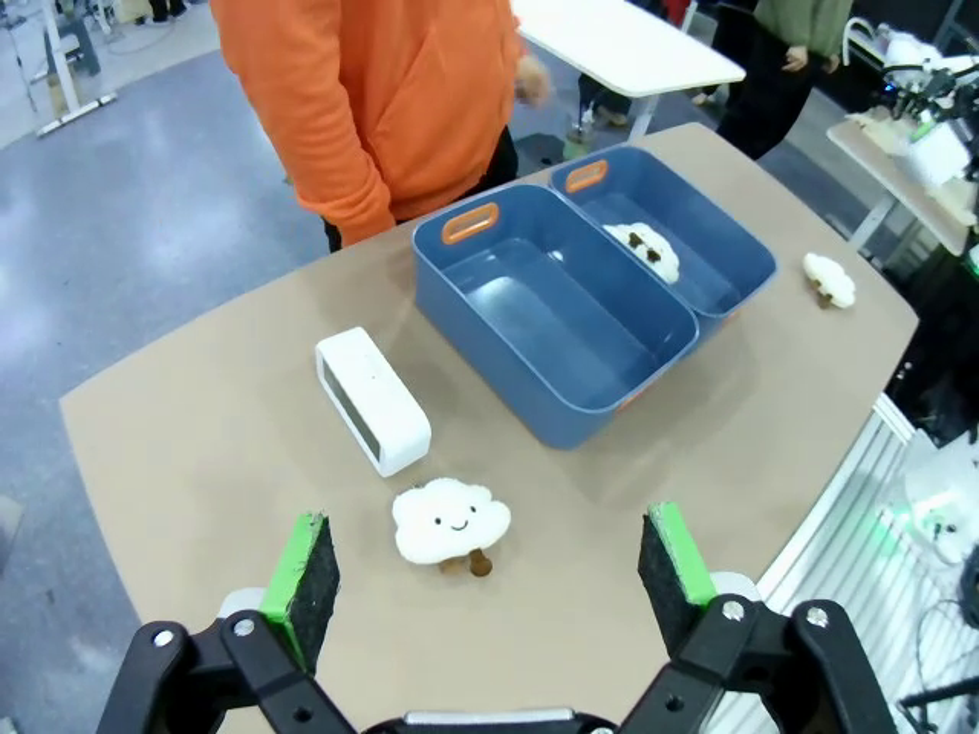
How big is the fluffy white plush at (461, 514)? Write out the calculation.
Real span ~ 9.6 cm
Edges: (396, 531), (503, 504)
Span in the image = sqrt((503 - 396)**2 + (531 - 504)**2) = 110 px
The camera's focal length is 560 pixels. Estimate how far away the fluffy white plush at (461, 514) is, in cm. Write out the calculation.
Depth = focal length * real span / span in the image = 560 * 9.6 / 110 = 48.9 cm
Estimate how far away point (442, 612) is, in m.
0.450
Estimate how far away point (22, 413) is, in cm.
131.7
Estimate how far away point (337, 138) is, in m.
0.550
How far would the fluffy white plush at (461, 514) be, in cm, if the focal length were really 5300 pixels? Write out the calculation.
Depth = focal length * real span / span in the image = 5300 * 9.6 / 110 = 462.5 cm
